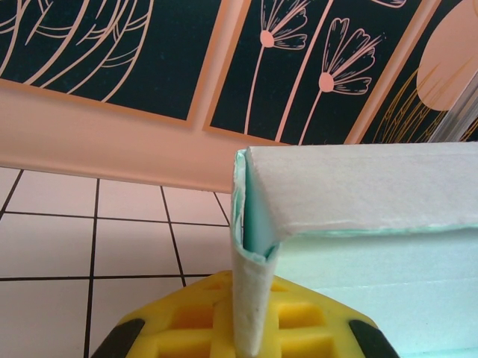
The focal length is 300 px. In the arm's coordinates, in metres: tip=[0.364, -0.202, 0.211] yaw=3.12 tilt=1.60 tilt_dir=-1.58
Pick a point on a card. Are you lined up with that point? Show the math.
Card: at (358, 201)
Going straight down, the gripper lands at: (242, 288)
Error right in the image ≈ 0.005 m
Error up in the image ≈ -0.021 m (as if seen from straight overhead; perspective puts the point's pixel above the landing spot)
Image right, in the arm's axes = (cos(yaw), sin(yaw)) = (cos(3.12), sin(3.12)) = (-1.000, 0.022)
Image up, in the arm's axes = (-sin(yaw), cos(yaw)) = (-0.022, -1.000)
Move = error right · image right + error up · image up = 0.005 · (-1.000, 0.022) + (-0.021) · (-0.022, -1.000) = (-0.005, 0.021) m
Target = tip + move = (0.364, -0.202) + (-0.005, 0.021) = (0.359, -0.181) m
Distance to move = √((-0.005)² + 0.021²) = 0.022 m
Lined up (within 0.02 m)? 0.022 ≥ 0.02, so no
